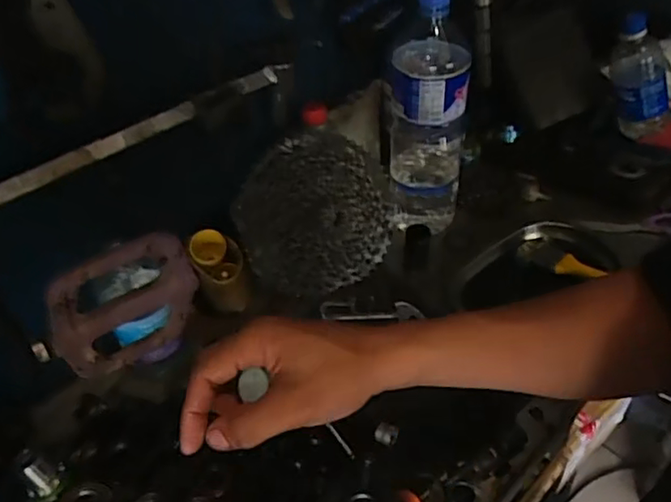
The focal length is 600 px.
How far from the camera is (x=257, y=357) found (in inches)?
14.63

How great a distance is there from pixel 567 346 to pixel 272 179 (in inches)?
15.76

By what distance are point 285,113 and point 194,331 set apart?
277mm

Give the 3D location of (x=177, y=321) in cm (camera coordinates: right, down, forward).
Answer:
(-11.5, 5.1, 43.1)

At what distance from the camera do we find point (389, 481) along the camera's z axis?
55.7cm

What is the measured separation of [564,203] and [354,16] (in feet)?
1.290

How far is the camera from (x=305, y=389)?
1.169ft

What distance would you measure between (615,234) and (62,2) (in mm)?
677

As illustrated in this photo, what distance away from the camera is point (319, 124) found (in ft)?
2.398

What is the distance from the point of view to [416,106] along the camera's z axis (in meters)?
0.701

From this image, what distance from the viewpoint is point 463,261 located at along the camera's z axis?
0.774 metres

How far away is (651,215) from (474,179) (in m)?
0.236

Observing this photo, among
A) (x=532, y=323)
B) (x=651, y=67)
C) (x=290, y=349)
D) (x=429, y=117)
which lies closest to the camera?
(x=290, y=349)

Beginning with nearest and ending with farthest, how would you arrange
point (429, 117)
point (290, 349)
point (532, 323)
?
point (290, 349) → point (532, 323) → point (429, 117)

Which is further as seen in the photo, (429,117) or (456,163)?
(456,163)

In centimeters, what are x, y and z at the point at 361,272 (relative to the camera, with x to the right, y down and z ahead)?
(3.2, 2.7, 75.6)

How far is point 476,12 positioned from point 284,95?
12.59 inches

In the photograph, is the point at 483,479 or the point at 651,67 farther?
the point at 651,67

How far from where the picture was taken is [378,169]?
754 mm

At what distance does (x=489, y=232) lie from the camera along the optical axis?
81.8cm

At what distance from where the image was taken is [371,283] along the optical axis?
2.477 ft

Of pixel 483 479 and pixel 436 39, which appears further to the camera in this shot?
pixel 436 39

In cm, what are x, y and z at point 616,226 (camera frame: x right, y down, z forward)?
(36.8, -3.2, 78.2)
